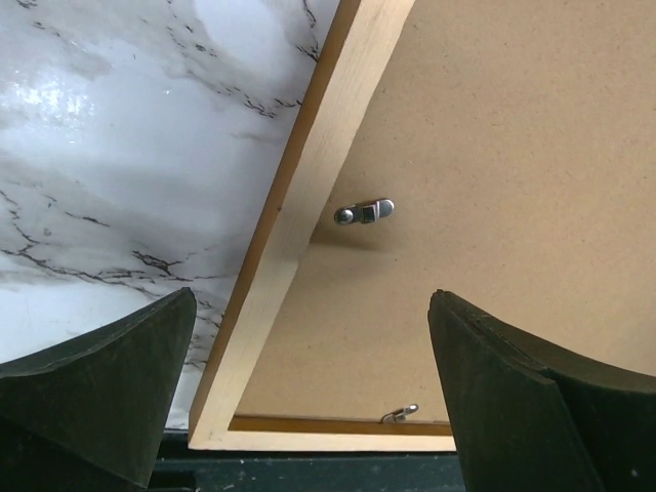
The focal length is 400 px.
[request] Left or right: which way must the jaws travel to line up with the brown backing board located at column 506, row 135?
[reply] right
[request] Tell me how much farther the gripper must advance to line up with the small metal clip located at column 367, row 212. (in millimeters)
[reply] 32
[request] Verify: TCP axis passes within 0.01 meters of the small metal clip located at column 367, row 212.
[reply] no
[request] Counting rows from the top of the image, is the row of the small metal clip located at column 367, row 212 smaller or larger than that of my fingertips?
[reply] smaller
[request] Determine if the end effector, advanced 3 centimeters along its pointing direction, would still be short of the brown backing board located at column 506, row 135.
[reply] yes
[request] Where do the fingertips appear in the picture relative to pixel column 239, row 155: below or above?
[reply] below
